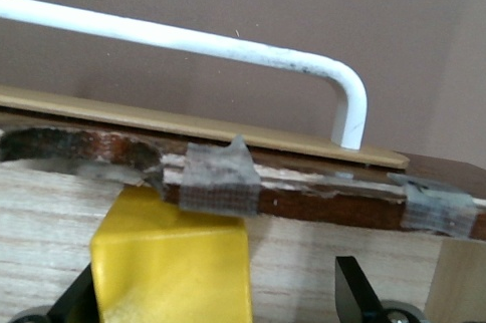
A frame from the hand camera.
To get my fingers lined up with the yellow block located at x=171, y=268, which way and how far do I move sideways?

left 0.013 m

